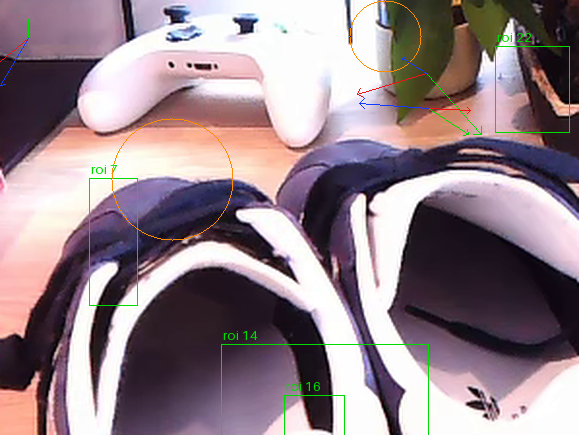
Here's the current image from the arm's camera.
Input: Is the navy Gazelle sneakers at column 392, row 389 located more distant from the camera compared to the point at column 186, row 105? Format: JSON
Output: {"result": false}
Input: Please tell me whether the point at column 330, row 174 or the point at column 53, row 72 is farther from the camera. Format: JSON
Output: {"result": "point at column 53, row 72"}
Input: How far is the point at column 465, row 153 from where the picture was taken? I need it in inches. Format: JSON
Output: {"result_in": 10.4}
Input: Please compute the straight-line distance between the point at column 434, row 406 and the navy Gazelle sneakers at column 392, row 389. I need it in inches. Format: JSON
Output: {"result_in": 0.6}
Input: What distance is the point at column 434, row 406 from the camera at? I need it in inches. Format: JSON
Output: {"result_in": 8.2}
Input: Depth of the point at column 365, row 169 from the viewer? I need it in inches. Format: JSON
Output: {"result_in": 11.1}
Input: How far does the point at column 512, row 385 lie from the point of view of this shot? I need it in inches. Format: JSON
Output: {"result_in": 11.8}
